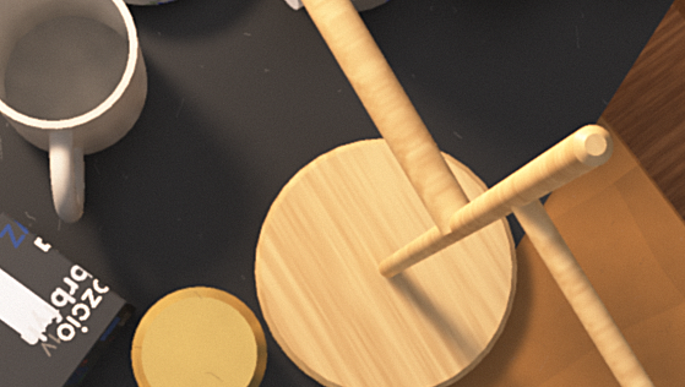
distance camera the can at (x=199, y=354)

24.7in

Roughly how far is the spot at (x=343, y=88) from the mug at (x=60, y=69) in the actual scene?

5.3in

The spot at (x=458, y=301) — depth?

29.9in

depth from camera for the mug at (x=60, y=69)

30.2in

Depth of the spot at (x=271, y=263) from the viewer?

29.7in

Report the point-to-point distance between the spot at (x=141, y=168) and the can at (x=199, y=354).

6.5in

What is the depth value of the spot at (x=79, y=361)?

27.0in

